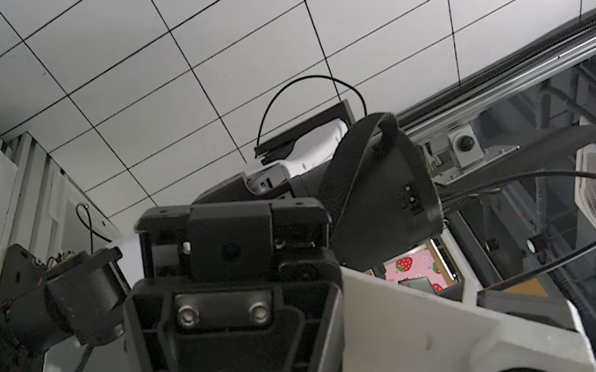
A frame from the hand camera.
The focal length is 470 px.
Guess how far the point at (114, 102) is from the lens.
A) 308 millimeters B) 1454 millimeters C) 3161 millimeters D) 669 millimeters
D
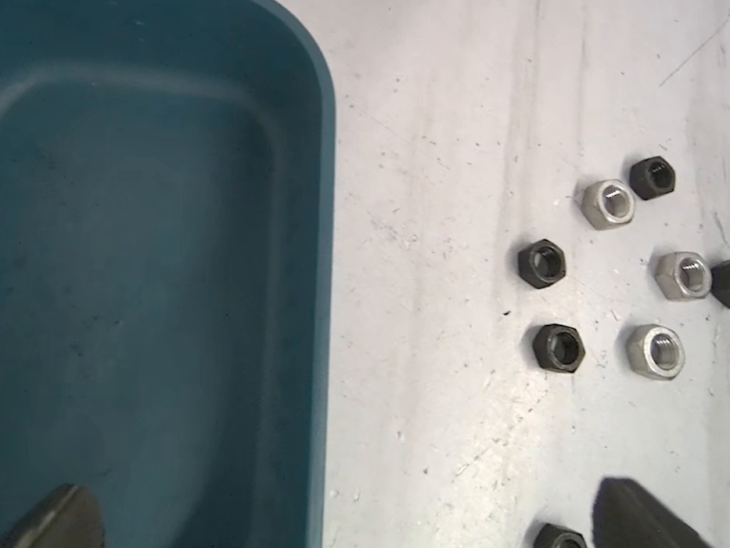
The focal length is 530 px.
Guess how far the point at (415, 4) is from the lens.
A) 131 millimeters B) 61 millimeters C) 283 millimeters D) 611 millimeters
C
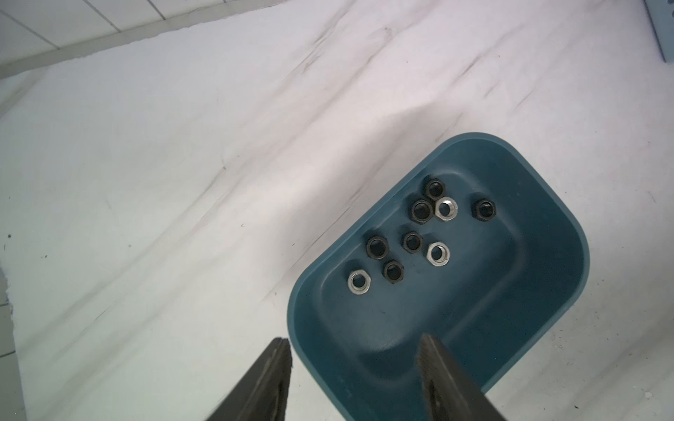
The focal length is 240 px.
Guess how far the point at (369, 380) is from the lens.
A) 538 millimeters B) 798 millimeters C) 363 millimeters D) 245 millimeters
D
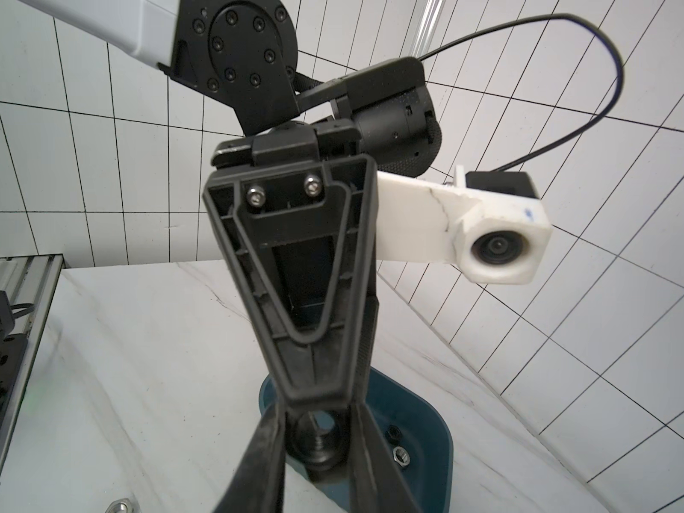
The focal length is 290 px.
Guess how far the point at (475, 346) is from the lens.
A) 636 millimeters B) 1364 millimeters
A
